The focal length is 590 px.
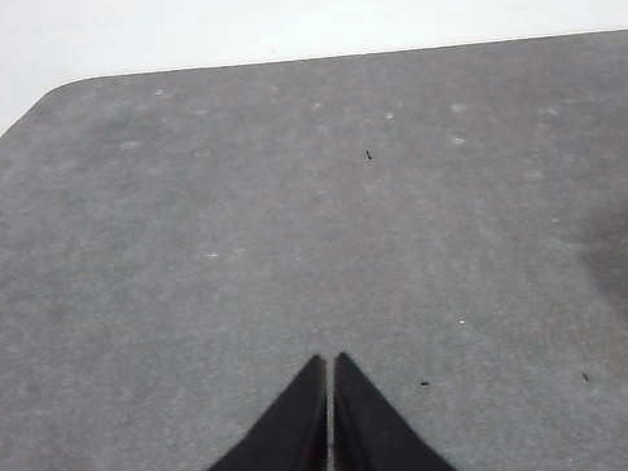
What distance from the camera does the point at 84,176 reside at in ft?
1.60

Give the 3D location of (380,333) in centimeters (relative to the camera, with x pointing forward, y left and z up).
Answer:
(30.4, -3.4, -5.1)

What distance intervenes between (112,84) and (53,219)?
0.31 meters

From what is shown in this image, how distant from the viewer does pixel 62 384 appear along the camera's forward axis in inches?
11.56

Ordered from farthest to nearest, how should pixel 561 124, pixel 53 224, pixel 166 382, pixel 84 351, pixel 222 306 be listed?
1. pixel 561 124
2. pixel 53 224
3. pixel 222 306
4. pixel 84 351
5. pixel 166 382

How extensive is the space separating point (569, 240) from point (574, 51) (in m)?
0.40

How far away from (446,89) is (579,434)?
0.42m

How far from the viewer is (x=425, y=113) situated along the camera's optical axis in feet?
1.79

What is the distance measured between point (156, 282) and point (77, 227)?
0.10 meters

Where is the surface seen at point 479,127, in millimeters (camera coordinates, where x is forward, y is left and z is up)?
(508, -144, 94)

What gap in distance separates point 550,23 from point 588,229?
17.22 inches

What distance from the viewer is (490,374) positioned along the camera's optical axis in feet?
0.90

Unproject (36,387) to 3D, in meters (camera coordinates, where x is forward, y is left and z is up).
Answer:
(0.293, 0.135, -0.074)

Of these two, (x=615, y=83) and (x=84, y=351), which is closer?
(x=84, y=351)

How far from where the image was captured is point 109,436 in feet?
0.87

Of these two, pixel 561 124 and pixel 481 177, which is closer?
pixel 481 177

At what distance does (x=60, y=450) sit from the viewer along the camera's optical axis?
0.26 m

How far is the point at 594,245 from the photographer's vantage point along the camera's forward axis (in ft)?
1.15

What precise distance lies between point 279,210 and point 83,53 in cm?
41.4

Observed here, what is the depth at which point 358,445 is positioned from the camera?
0.09m

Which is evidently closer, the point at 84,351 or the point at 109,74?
the point at 84,351

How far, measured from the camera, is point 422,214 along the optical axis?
398 millimetres

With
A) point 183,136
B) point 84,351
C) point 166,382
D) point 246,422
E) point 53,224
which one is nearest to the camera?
point 246,422
